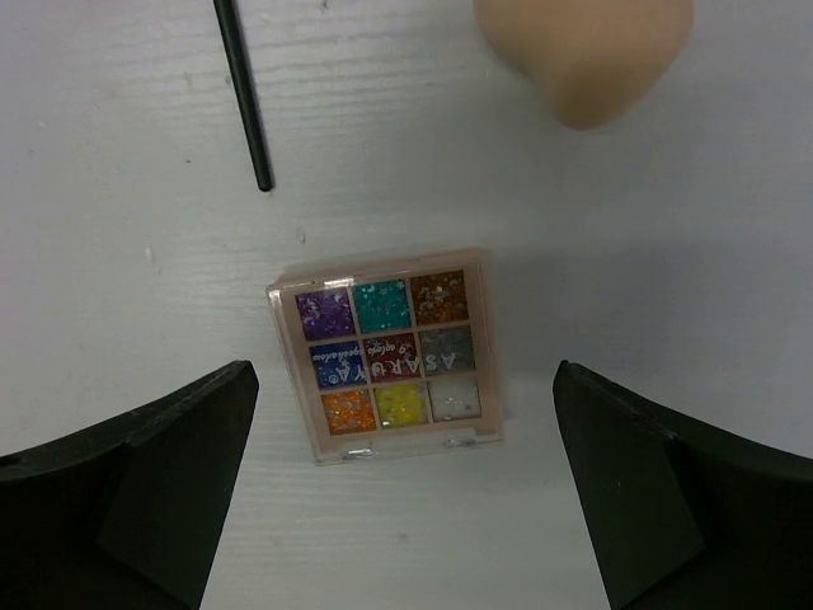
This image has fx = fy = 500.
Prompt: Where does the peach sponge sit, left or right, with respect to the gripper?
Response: Right.

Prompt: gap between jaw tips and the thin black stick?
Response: 9.4 centimeters.

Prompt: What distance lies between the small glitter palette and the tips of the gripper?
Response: 2.4 centimeters.

